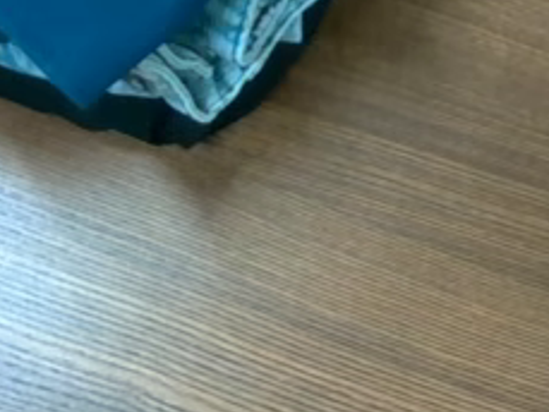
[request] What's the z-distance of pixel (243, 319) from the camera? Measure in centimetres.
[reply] 31.6 cm
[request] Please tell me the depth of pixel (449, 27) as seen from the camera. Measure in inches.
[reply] 13.9 in
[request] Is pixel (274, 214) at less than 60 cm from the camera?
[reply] Yes
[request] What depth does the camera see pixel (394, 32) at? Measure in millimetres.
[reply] 352 mm
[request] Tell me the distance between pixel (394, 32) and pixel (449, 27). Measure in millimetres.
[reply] 26 mm
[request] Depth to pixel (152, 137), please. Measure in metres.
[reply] 0.324 m
